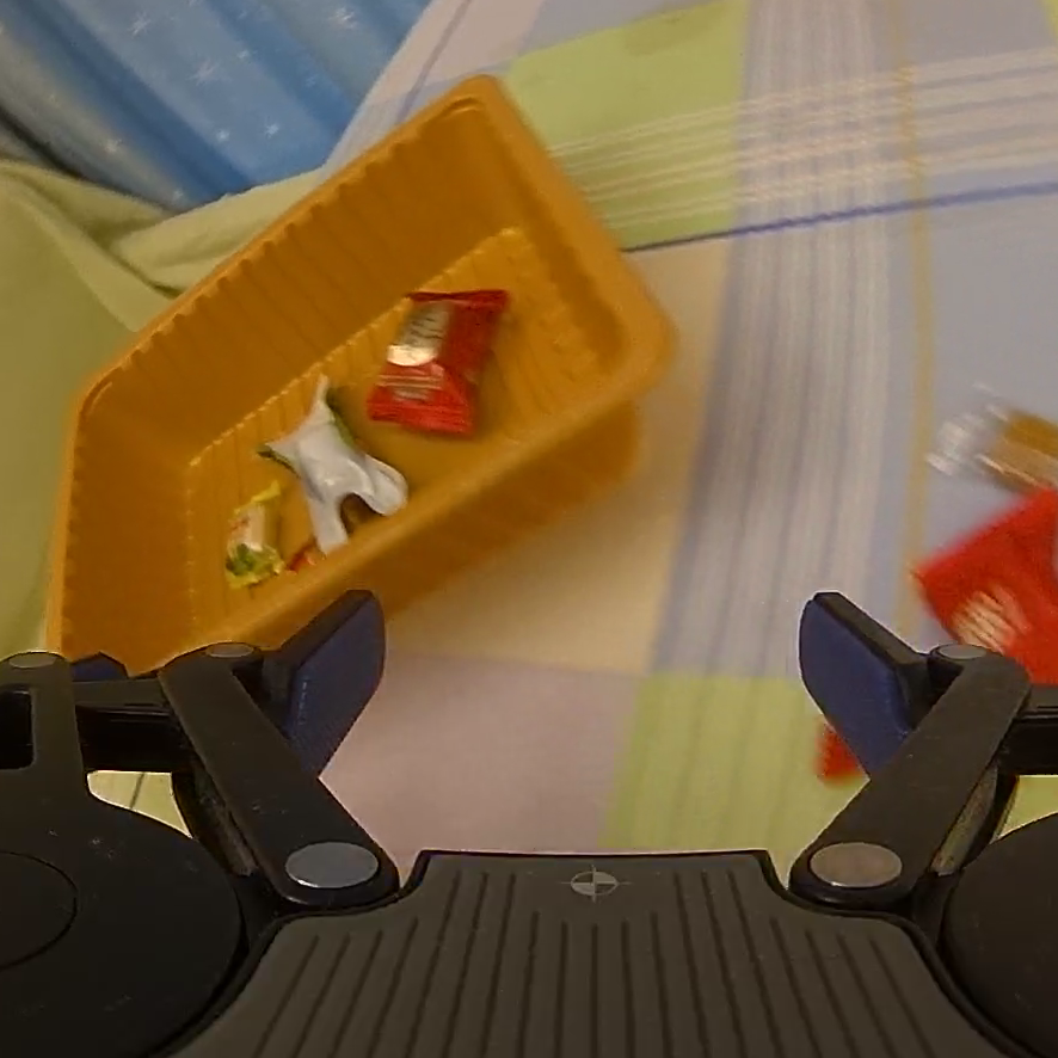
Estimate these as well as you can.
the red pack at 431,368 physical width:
1.5 inches.
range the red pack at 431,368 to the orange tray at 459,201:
3.9 inches.
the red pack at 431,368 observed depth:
13.4 inches.
